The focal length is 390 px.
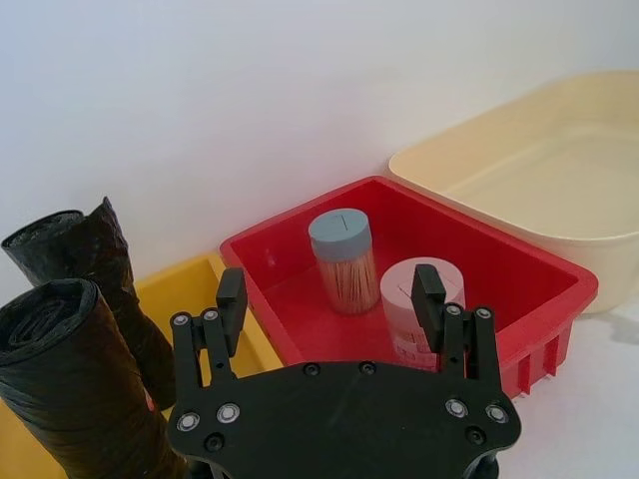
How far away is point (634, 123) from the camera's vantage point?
498mm

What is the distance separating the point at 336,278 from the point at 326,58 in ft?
0.713

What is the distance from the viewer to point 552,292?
26.2 centimetres

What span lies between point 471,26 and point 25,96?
0.449m

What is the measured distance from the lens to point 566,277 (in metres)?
0.250

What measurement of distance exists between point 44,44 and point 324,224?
0.794 ft

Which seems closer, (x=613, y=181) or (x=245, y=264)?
(x=245, y=264)

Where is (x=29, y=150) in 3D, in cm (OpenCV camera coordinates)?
(-21.8, -6.8, 29.3)

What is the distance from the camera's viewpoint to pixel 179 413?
0.106 m

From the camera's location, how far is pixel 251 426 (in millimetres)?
102

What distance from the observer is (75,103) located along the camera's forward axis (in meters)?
0.297

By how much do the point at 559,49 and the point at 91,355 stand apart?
0.655 metres

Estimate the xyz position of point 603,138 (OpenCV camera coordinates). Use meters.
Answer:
(0.383, -0.138, 0.522)

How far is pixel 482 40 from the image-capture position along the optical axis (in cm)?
46.9

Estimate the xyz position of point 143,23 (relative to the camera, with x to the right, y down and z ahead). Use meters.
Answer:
(-0.134, -0.167, 0.298)

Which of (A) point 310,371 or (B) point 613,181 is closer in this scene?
(A) point 310,371

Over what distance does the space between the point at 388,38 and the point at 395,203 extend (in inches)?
6.79

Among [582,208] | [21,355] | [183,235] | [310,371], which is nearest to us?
[310,371]

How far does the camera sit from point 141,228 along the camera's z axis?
356 mm

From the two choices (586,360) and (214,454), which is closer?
(214,454)

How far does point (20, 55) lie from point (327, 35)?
0.249 m

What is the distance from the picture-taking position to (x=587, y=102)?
1.751 ft

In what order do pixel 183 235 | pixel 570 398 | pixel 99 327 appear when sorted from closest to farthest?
pixel 99 327, pixel 570 398, pixel 183 235
